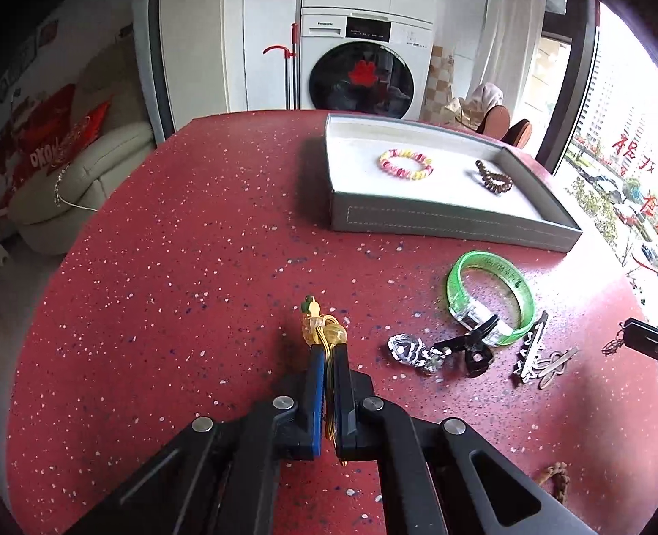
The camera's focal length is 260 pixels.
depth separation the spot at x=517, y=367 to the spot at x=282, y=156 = 0.161 metres
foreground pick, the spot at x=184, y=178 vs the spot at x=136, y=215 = the spot at x=136, y=215
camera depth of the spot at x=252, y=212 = 0.216 metres
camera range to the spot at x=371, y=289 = 0.168 metres
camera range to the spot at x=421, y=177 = 0.258 metres
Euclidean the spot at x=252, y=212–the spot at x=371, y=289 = 0.122 metres
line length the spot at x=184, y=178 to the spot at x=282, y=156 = 0.121 metres
